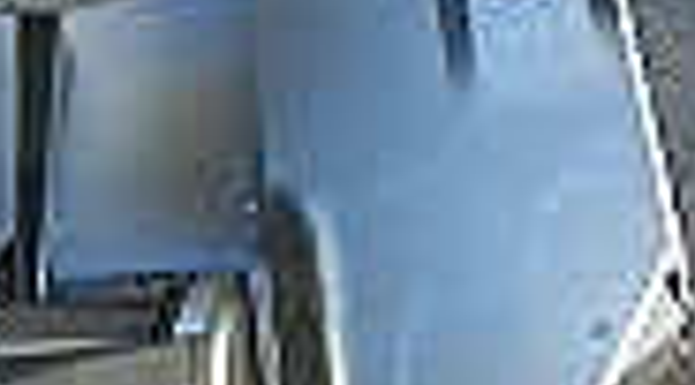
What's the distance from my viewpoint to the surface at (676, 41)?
689 millimeters.

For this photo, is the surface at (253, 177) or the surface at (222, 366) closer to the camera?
The surface at (222, 366).

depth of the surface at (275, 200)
431 millimeters.

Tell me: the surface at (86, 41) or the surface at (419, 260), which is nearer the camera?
The surface at (419, 260).

